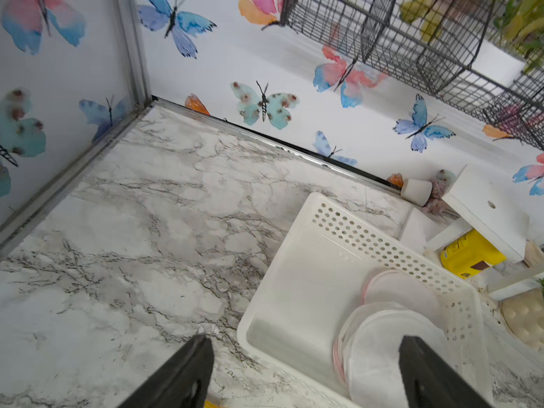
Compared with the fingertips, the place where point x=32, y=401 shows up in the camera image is lower.
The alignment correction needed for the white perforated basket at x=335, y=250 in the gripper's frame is 5.8 centimeters right and 17.4 centimeters down.
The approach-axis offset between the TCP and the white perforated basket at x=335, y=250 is 30.8 centimeters.
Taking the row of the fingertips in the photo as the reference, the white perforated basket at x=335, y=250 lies above it.
